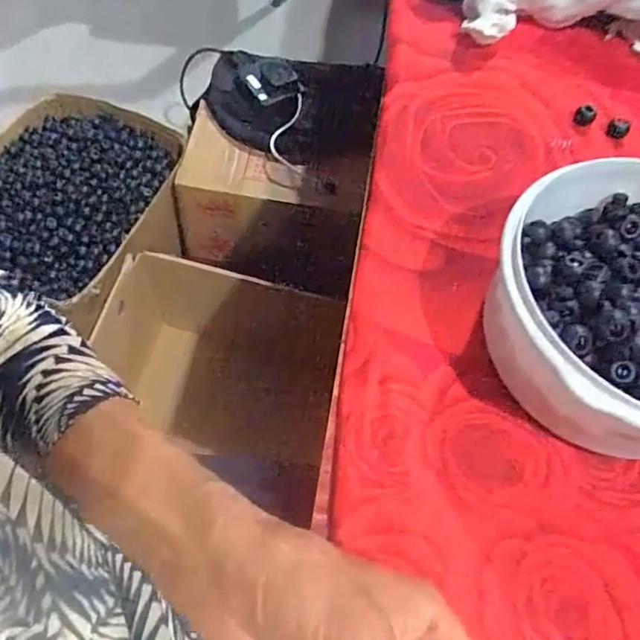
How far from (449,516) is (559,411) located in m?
0.08

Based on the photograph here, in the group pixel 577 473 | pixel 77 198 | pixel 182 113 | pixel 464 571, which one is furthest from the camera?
pixel 182 113

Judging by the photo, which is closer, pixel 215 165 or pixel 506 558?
pixel 506 558

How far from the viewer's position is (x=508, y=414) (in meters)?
0.33

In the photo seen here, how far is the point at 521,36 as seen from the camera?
48.7cm

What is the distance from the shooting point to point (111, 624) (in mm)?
255

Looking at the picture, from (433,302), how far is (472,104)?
0.18 metres

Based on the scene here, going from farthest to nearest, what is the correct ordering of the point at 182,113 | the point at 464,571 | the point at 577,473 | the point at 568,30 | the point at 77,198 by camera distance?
the point at 182,113
the point at 77,198
the point at 568,30
the point at 577,473
the point at 464,571

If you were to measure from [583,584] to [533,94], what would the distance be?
349 mm

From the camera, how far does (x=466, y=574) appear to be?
277mm

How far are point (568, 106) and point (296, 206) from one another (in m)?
0.38

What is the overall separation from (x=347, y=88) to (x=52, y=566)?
704 mm

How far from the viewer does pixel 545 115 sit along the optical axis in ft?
1.45

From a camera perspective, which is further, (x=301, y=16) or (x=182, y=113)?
(x=301, y=16)

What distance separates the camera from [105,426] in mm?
269

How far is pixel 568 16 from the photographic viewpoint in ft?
1.57

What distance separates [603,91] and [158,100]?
0.98 metres

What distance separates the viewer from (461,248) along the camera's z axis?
1.234ft

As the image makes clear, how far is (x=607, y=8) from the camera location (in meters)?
0.47

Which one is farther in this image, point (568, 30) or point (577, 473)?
point (568, 30)

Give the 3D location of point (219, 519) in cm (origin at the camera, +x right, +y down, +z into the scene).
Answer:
(-3.9, 7.8, 22.9)

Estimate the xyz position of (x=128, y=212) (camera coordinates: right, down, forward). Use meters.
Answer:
(-0.248, -0.139, 0.754)

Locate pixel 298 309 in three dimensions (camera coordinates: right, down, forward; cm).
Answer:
(-2.6, -1.3, 72.6)
